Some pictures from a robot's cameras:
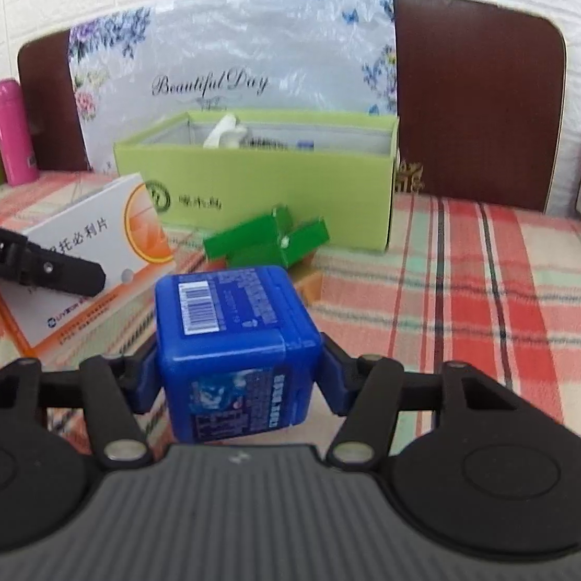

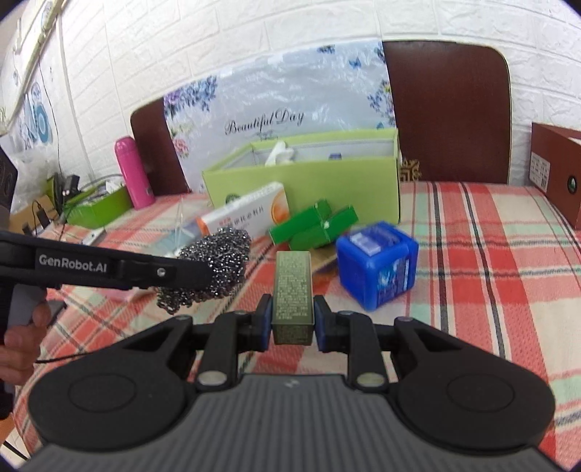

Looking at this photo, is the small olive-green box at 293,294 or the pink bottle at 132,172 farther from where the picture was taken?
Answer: pink bottle
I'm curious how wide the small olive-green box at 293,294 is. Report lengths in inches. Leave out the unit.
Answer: 0.8
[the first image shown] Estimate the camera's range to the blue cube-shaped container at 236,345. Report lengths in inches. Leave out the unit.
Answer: 4.3
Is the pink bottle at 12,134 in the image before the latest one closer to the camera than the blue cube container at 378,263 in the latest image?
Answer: no
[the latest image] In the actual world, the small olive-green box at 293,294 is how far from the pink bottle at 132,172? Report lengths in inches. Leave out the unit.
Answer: 25.7
